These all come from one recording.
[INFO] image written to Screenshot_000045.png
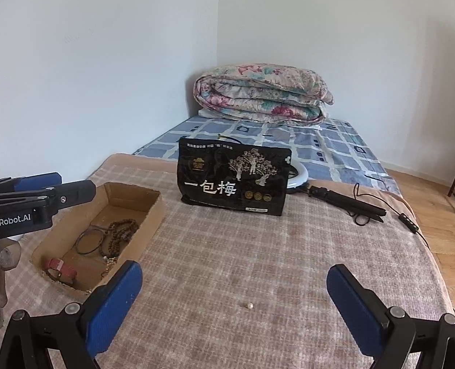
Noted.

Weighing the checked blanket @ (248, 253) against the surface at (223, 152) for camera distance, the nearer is the checked blanket @ (248, 253).
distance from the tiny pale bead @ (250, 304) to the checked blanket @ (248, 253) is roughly 106 mm
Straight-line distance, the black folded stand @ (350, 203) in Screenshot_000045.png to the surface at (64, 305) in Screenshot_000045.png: 637 mm.
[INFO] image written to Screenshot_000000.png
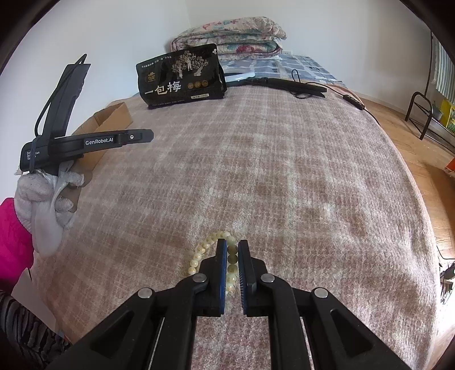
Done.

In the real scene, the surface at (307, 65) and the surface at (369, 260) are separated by 1117 mm, point to point.
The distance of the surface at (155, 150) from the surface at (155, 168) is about 51 mm.
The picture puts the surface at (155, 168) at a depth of 246 mm.
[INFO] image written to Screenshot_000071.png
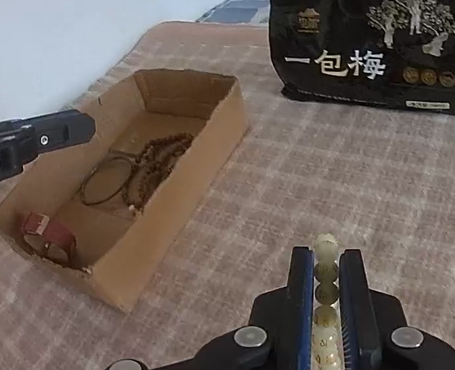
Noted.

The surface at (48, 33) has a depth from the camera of 549 mm.
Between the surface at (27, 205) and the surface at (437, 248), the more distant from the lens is the surface at (27, 205).
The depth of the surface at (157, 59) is 646 mm.
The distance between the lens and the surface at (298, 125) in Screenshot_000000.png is 268 mm.
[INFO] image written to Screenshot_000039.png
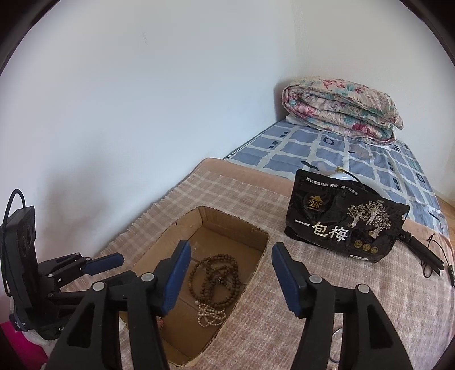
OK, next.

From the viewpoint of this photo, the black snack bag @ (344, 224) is 267 mm away.
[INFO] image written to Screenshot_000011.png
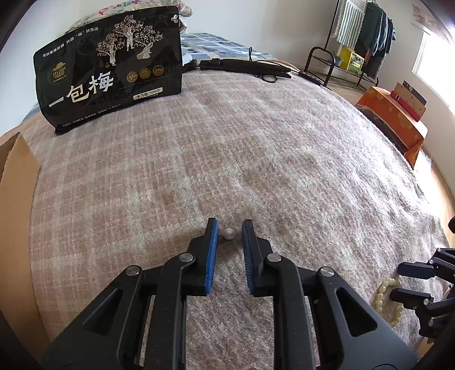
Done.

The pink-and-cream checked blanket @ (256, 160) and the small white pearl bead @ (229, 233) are 81 mm apart.
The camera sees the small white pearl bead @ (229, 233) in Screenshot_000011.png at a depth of 122 mm.
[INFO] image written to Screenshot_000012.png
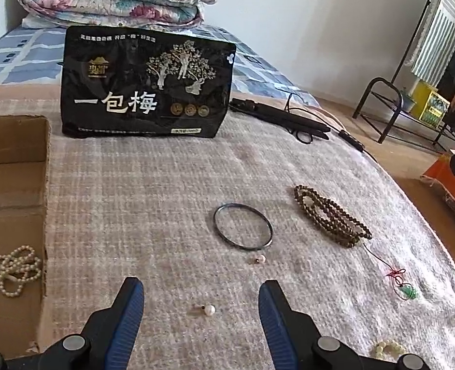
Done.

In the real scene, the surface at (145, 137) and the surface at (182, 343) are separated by 294 mm, point to point.
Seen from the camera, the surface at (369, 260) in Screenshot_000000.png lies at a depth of 126 mm.
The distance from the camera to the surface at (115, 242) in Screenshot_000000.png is 178 mm.
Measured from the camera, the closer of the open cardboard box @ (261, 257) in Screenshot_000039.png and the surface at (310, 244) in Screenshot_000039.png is the open cardboard box @ (261, 257) in Screenshot_000039.png.
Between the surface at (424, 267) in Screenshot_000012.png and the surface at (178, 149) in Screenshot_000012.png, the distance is 419 mm.
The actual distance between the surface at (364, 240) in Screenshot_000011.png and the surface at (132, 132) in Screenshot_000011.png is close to 279 mm.
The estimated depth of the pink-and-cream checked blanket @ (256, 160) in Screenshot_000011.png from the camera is 171 mm.
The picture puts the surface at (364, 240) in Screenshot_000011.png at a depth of 126 mm.
